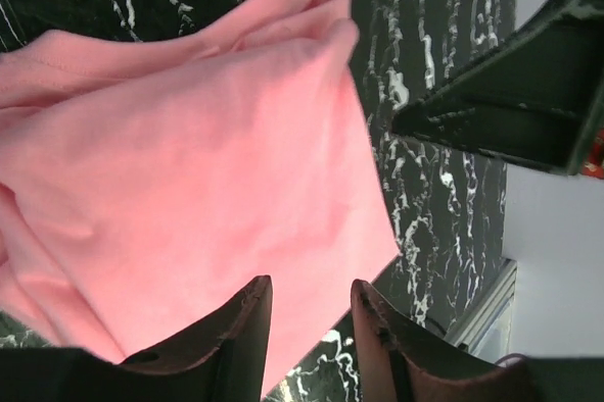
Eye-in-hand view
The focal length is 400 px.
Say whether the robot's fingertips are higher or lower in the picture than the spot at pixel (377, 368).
higher
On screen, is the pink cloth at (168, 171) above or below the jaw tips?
above
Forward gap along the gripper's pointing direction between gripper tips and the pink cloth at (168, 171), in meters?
0.050
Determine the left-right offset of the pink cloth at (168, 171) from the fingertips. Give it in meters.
left 0.062
